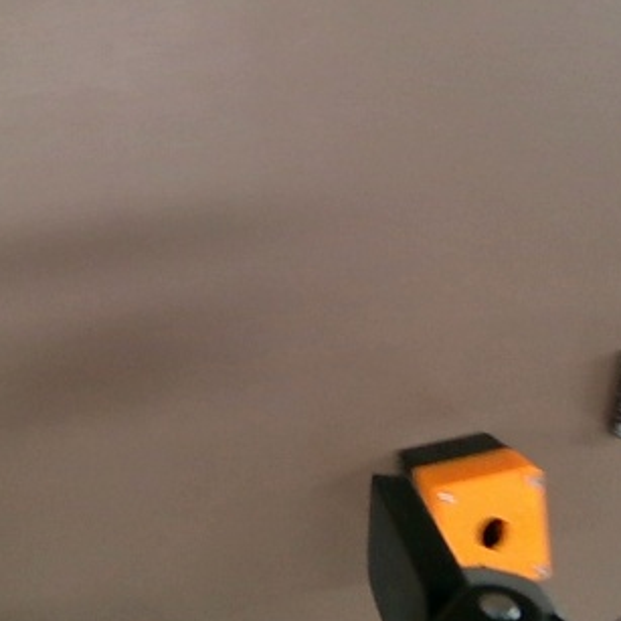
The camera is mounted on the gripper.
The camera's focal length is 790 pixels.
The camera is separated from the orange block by 19.9 inches.
